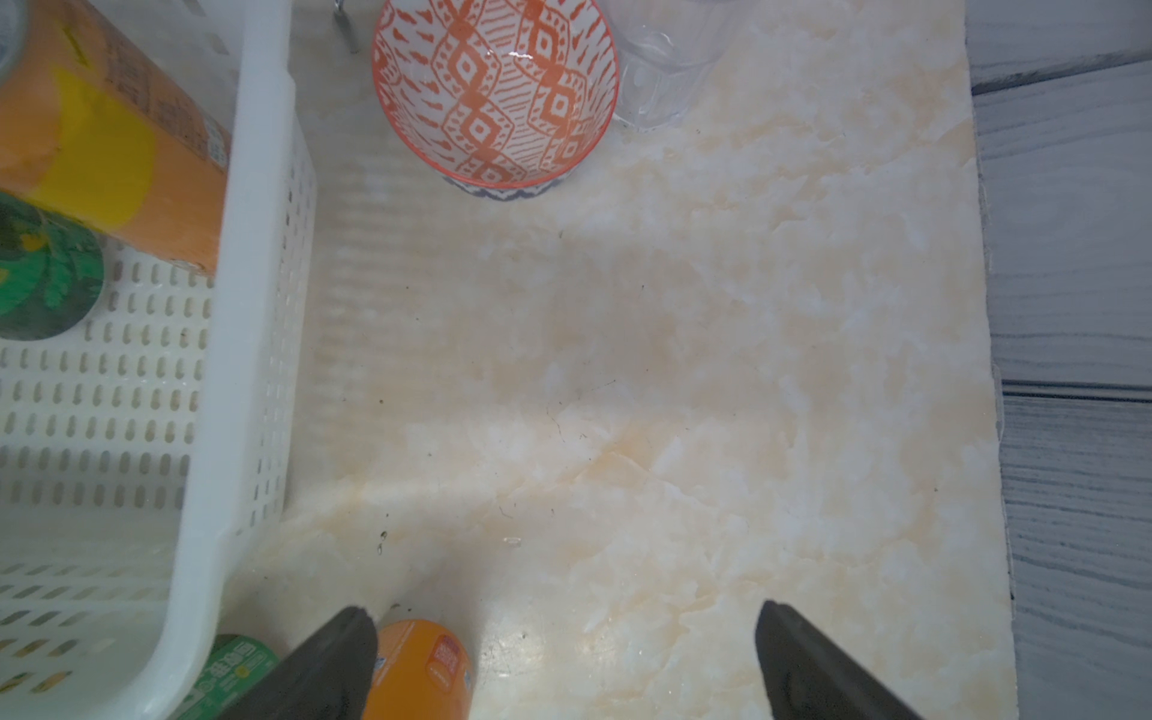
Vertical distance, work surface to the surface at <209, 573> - 10 centimeters.
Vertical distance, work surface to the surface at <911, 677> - 0 centimeters.
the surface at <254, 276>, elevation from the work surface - 10 centimeters.
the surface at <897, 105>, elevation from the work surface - 0 centimeters.
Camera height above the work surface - 24 centimeters.
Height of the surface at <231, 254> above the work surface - 10 centimeters.
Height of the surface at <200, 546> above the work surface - 10 centimeters.
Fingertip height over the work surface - 14 centimeters.
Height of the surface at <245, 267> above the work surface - 10 centimeters.
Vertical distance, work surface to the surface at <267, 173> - 11 centimeters.
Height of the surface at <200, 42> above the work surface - 6 centimeters.
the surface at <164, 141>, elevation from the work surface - 8 centimeters.
